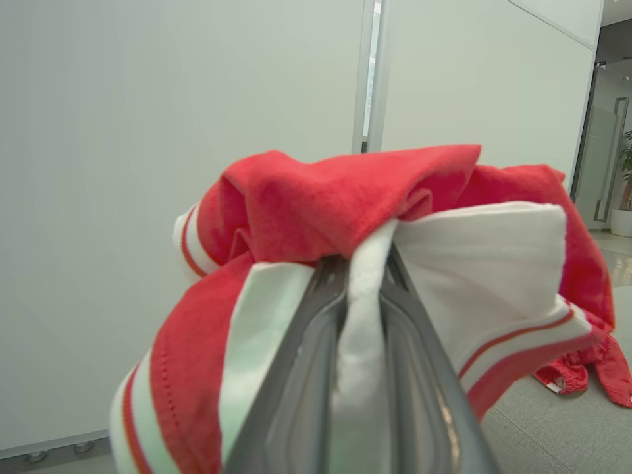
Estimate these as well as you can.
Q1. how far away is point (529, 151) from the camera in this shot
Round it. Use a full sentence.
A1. From the lens, point (529, 151) is about 108 cm away.

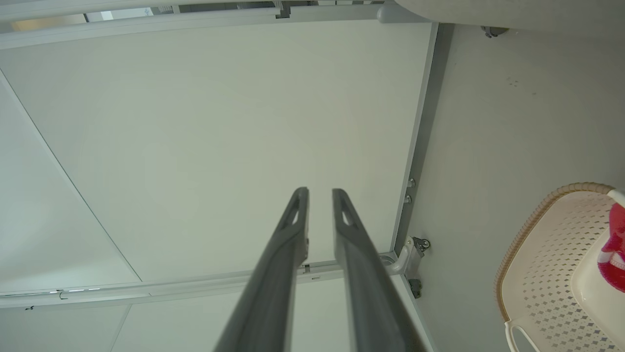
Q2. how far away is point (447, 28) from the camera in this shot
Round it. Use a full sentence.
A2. From the lens, point (447, 28) is about 68 cm away.

